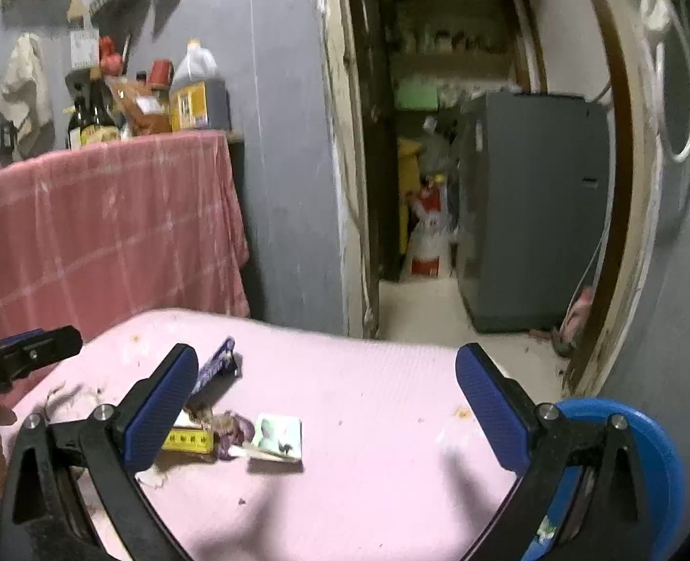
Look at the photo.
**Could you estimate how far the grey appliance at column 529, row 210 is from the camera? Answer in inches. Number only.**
31.9

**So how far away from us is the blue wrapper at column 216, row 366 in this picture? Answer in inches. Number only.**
9.1

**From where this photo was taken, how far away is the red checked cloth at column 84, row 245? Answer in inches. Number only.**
10.8

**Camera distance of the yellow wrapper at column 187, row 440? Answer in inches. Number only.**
6.2

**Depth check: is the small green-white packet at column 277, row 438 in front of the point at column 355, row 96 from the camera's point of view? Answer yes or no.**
Yes.

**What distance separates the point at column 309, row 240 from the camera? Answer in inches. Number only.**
25.9

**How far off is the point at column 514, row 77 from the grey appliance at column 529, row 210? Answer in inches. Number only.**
44.6

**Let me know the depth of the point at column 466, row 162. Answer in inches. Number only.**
42.3

